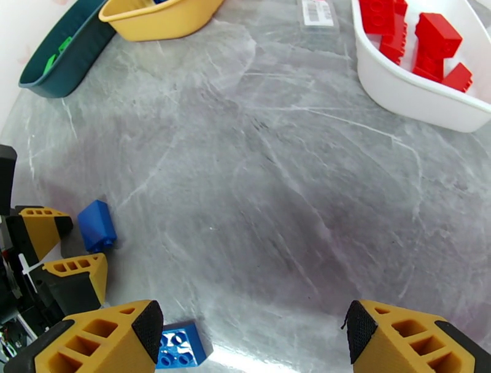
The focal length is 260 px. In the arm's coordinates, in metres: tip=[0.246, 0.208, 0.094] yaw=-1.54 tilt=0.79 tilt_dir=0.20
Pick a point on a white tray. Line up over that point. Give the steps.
White tray: pixel (417, 101)
Going straight down, the gripper lands at: (277, 293)
Error right in the image ≈ 0.115 m
Error up in the image ≈ 0.127 m
Image right, in the arm's axes = (cos(yaw), sin(yaw)) = (cos(-1.54), sin(-1.54)) = (0.031, -1.000)
Image up, in the arm's axes = (-sin(yaw), cos(yaw)) = (1.000, 0.031)
Move = error right * image right + error up * image up = 0.115 * (0.031, -1.000) + 0.127 * (1.000, 0.031) = (0.131, -0.111) m
Goal = tip + move = (0.246, 0.208) + (0.131, -0.111) = (0.377, 0.097) m
Distance to move = sqrt(0.131^2 + (-0.111)^2) = 0.172 m
Lined up before the move (within 0.02 m)? 0.172 >= 0.02, so no
